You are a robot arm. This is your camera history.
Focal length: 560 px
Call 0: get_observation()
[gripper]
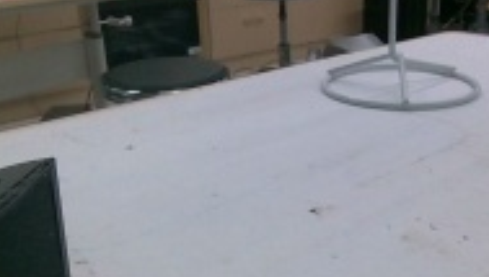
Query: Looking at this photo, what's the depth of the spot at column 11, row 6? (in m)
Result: Around 1.371 m
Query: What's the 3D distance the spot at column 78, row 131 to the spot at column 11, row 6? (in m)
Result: Around 1.078 m
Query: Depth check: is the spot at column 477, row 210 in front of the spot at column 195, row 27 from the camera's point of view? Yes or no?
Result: Yes
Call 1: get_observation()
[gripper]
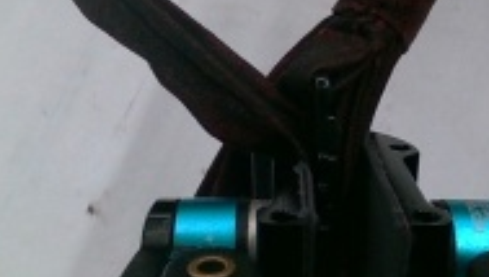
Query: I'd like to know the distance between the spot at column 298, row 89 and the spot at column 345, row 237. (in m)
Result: Around 0.026 m
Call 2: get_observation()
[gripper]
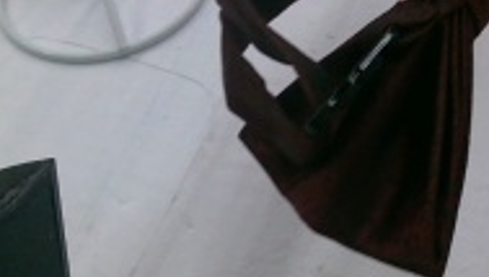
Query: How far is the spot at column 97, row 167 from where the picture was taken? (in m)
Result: Around 0.293 m
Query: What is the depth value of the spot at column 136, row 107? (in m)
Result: Around 0.313 m
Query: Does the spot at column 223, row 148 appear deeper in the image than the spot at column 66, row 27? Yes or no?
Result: No
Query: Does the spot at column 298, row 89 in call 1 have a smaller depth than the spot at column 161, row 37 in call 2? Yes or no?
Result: Yes
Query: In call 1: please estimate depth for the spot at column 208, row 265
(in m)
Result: Around 0.069 m
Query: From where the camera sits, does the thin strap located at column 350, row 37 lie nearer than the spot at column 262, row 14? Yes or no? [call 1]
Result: Yes
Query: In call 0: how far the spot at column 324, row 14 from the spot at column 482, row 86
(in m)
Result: Around 2.904 m
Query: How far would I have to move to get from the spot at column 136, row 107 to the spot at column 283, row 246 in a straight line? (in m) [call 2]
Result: Around 0.115 m
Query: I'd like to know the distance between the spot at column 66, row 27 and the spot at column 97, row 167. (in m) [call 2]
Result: Around 0.105 m
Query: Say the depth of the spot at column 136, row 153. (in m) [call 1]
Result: Around 0.267 m
